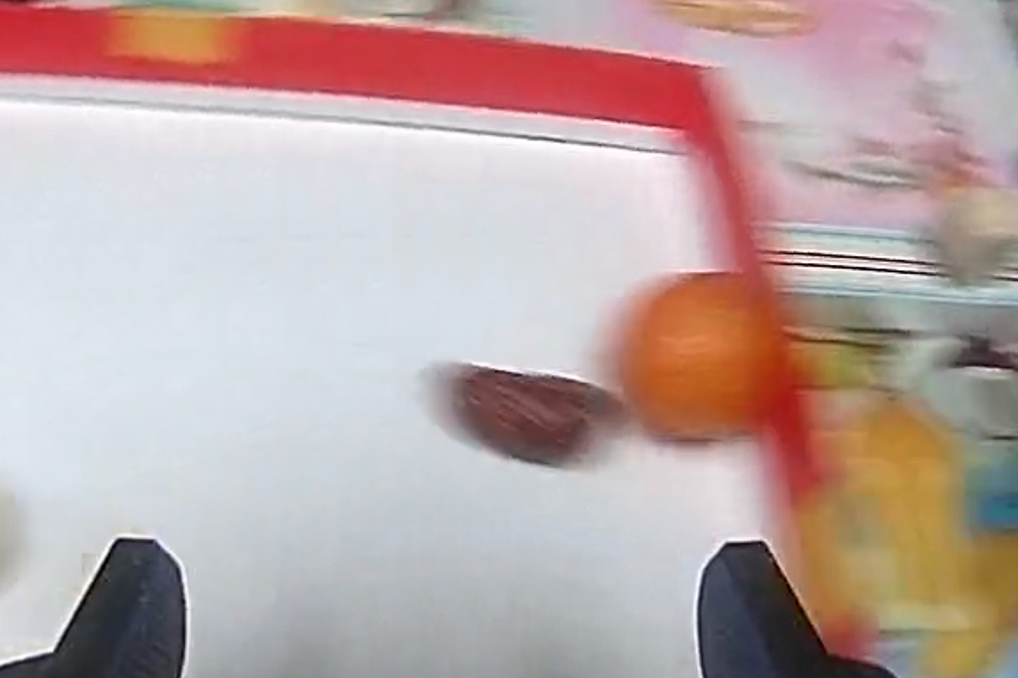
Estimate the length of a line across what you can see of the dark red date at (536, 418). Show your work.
Physical span ~ 3.9 cm
Endpoints: (436, 407), (625, 429)
Apparent span = sqrt((625 - 436)**2 + (429 - 407)**2) = 190 px
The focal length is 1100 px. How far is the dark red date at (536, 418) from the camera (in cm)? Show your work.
Distance from the camera = focal length * physical span / apparent span = 1100 * 3.9 / 190 = 22.6 cm
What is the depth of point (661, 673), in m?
0.183
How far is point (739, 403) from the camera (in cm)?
20.5
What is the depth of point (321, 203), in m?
0.254
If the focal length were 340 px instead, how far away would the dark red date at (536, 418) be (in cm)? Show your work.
Distance from the camera = focal length * physical span / apparent span = 340 * 3.9 / 190 = 7.0 cm
